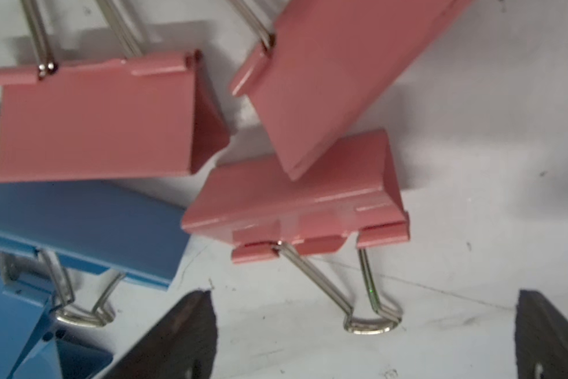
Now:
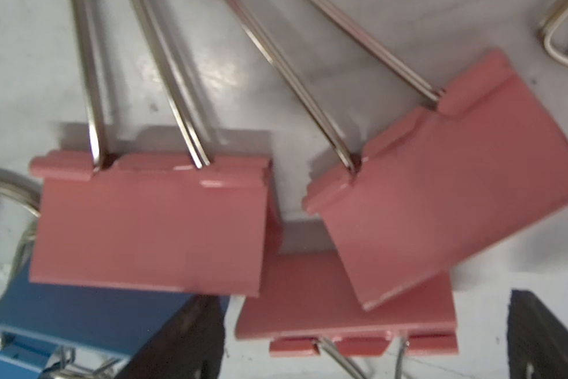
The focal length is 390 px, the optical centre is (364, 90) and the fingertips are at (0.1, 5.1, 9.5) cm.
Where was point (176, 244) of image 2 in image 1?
[115, 133]
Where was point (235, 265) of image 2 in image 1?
[169, 148]
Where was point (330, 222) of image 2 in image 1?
[257, 102]
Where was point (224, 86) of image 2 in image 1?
out of view
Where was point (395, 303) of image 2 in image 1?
[322, 169]
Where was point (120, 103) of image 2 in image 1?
[57, 9]
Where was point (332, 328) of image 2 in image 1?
[272, 206]
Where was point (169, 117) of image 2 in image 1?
[101, 17]
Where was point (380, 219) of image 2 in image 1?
[296, 86]
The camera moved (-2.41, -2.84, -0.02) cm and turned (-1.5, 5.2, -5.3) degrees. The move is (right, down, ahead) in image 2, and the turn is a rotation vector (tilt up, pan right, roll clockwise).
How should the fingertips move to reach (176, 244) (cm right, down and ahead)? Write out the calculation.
Same point in image 1: (115, 133)
Lens distortion: small
Without the rotation = (115, 133) rotated by (1.5, -5.2, 5.3) degrees = (60, 99)
Disparity in y = 99 - 244 = -145 px
Pixels from centre = 99 - 90 = 9 px
Depth = (focal length · move down - pixels from centre · move ahead) / disparity = (390 · (-2.84) - 9 · (-0.02)) / (-145) = (-1107.6 - (-0.18)) / (-145) = -1107.42 / (-145) = 7.6 cm
Right of the camera ≈ -3.7 cm
Down from the camera ≈ 2.8 cm
Offset = (right, down, depth) - fingertips = (-3.7, 2.8, 7.6) - (0.1, 5.1, 9.5) = (-3.8, -2.3, -1.9) cm
If I closed now, would that point be between the fingertips? no
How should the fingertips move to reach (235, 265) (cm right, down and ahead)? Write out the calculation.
Same point in image 1: (169, 148)
Lens distortion: small
Without the rotation = (169, 148) rotated by (1.5, -5.2, 5.3) degrees = (119, 120)
Disparity in y = 120 - 265 = -145 px
Pixels from centre = 120 - 90 = 30 px
Depth = (focal length · move down - pixels from centre · move ahead) / disparity = (390 · (-2.84) - 30 · (-0.02)) / (-145) = (-1107.6 - (-0.6)) / (-145) = -1107 / (-145) = 7.6 cm
Right of the camera ≈ -2.5 cm
Down from the camera ≈ 3.2 cm
Offset = (right, down, depth) - fingertips = (-2.5, 3.2, 7.6) - (0.1, 5.1, 9.5) = (-2.6, -1.9, -1.9) cm
If I closed now, would that point be between the fingertips? no
